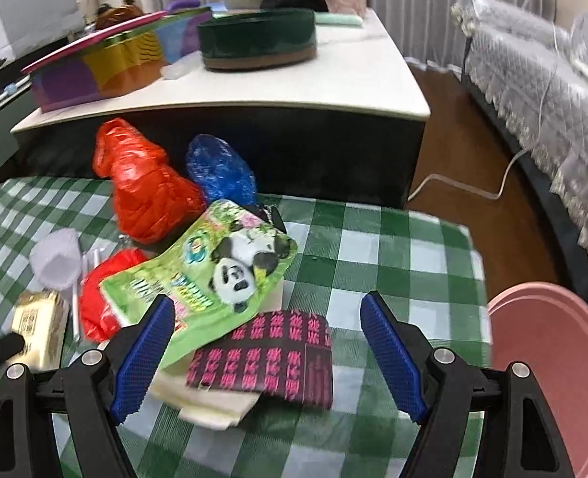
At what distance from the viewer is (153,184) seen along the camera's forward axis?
197 millimetres

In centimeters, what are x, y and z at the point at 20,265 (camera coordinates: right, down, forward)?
(-31.7, 3.7, 23.2)

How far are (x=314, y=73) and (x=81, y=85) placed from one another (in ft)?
0.941

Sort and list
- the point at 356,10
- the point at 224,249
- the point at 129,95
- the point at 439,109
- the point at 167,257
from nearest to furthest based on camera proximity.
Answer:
the point at 224,249 → the point at 167,257 → the point at 129,95 → the point at 356,10 → the point at 439,109

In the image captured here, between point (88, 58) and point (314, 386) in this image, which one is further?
point (88, 58)

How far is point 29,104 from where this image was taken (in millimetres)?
794

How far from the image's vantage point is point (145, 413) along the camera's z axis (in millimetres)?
152

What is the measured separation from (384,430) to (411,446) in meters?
0.022

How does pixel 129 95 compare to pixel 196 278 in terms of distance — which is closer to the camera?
pixel 196 278

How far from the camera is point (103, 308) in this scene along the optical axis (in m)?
0.170

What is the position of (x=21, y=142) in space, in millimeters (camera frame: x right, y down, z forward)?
(-444, -153, 307)

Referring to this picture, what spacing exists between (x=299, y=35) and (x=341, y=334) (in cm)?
28.8

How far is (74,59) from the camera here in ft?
0.748

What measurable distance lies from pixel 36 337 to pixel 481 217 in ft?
2.905

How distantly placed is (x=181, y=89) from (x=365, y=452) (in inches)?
13.20

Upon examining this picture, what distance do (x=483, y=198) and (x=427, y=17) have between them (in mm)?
1461

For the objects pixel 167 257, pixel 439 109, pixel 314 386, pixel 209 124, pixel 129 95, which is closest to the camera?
pixel 314 386

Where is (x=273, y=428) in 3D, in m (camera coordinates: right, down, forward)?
(-0.010, 0.114, 0.151)

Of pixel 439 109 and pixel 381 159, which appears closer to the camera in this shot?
pixel 381 159

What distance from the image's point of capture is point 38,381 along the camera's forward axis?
0.056 metres

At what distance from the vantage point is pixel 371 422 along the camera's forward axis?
0.493 ft

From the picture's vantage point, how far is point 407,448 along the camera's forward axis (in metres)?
0.136

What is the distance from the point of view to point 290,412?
0.158 metres
